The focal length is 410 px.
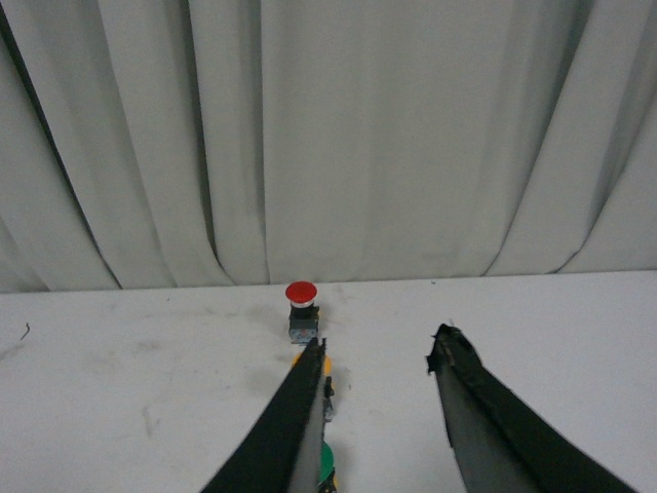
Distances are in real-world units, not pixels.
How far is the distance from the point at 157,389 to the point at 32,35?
0.388 meters

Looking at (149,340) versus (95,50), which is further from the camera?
(149,340)

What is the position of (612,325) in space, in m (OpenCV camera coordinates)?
(0.372, 0.097, 0.532)

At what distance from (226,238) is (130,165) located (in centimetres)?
14.6

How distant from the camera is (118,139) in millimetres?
469

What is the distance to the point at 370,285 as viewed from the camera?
0.610 m

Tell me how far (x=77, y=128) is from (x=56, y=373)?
11.31 inches

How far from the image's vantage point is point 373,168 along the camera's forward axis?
49.7 cm

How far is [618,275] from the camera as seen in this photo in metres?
0.622

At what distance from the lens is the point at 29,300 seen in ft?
1.961

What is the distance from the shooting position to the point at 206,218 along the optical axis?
535 mm

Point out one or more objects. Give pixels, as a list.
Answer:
- yellow button (326,367)

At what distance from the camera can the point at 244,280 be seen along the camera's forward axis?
611 mm

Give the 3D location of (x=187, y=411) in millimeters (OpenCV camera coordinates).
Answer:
(-151, 170, 433)

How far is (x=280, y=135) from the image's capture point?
46.1 cm

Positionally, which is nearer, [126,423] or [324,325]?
[126,423]

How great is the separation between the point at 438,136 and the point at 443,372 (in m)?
0.428

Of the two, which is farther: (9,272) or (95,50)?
(9,272)
